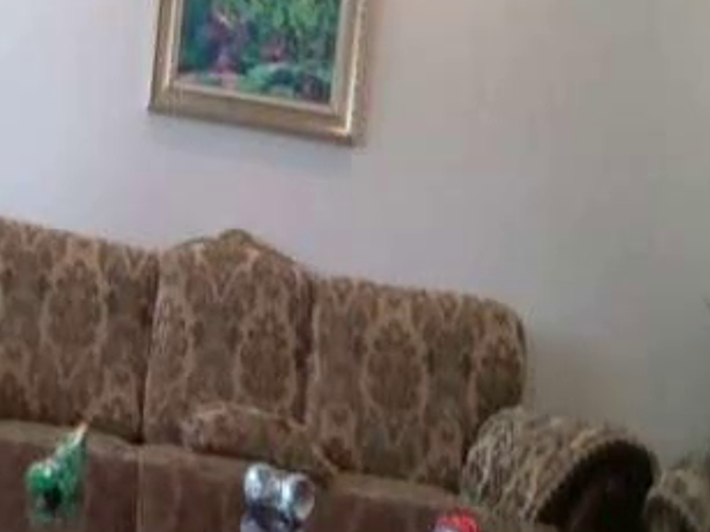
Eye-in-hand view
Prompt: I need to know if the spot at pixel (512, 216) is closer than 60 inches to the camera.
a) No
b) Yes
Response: a) No

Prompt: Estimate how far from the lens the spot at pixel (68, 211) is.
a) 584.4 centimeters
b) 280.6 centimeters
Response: b) 280.6 centimeters

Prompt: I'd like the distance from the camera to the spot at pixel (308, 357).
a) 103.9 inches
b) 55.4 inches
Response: a) 103.9 inches

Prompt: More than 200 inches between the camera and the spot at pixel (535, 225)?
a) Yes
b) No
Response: b) No

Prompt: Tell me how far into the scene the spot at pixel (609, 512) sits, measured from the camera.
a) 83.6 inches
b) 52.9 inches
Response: a) 83.6 inches

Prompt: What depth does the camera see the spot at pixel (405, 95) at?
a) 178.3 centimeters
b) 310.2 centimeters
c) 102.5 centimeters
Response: b) 310.2 centimeters

